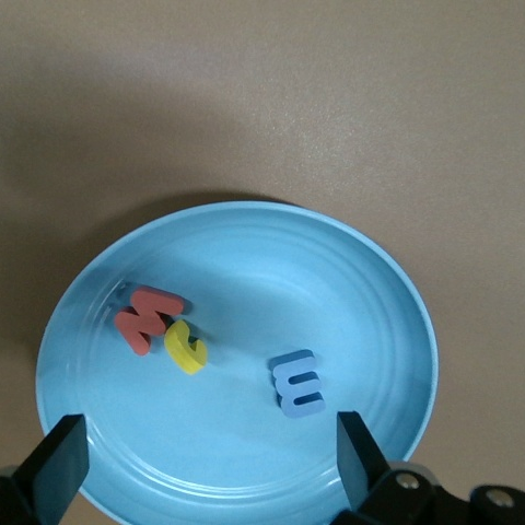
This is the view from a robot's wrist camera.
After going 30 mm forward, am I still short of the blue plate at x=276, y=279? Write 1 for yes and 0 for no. 1
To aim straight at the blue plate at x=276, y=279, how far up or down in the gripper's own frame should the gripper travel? up 47 mm
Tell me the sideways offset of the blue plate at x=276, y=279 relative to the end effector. right 29 mm
